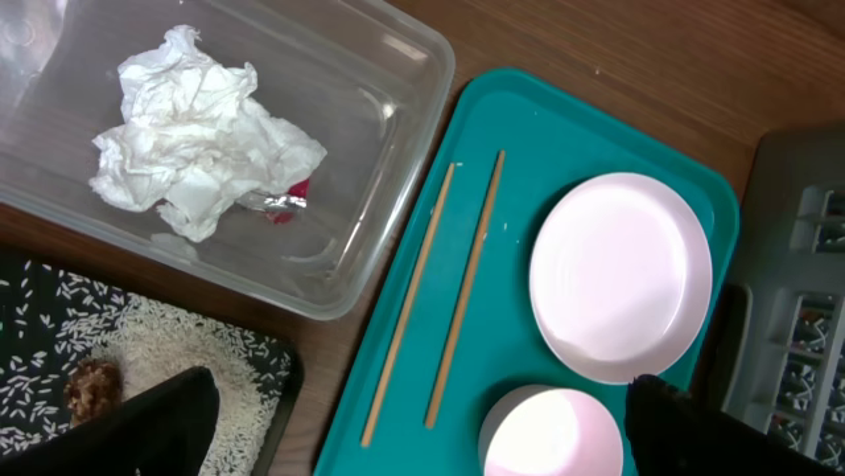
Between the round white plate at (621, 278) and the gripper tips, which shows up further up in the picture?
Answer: the round white plate at (621, 278)
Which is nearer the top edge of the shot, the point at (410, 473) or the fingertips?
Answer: the fingertips
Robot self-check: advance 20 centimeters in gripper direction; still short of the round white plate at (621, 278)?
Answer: yes
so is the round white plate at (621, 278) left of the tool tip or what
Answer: no
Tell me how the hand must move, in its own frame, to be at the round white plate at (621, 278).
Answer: right: 18.2 centimeters, down: 13.4 centimeters and forward: 26.8 centimeters
